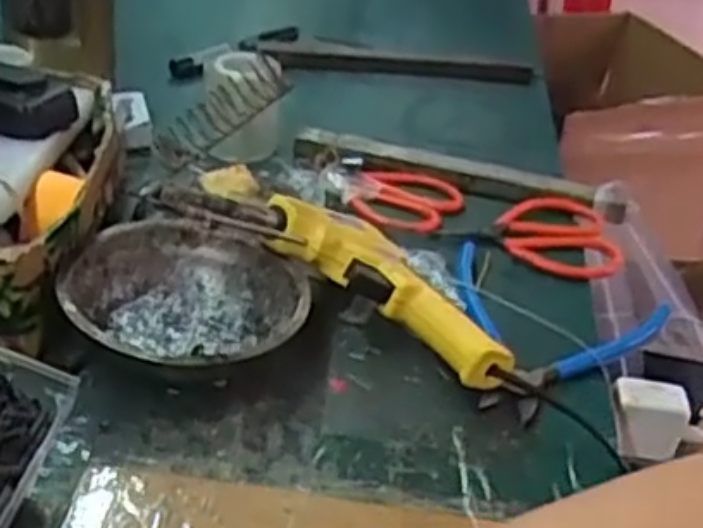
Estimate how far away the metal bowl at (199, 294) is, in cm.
56.0
